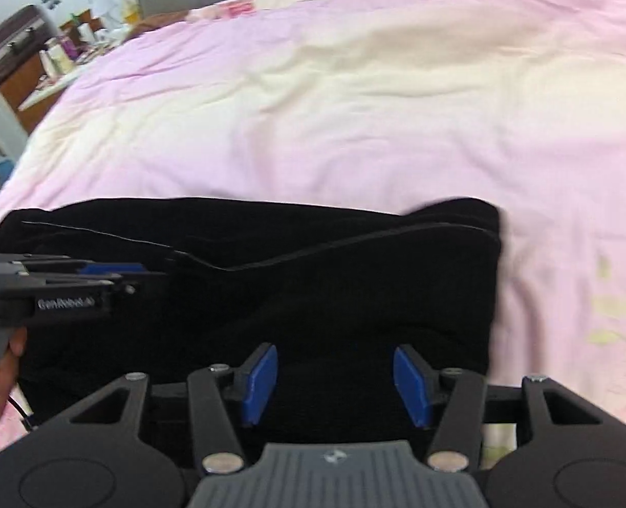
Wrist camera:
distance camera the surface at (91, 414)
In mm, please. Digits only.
71
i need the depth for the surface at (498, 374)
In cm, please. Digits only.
24
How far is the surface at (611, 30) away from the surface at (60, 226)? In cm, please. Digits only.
86
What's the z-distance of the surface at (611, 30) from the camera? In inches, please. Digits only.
15
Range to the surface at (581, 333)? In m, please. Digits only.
0.23
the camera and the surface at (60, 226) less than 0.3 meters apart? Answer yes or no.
No.
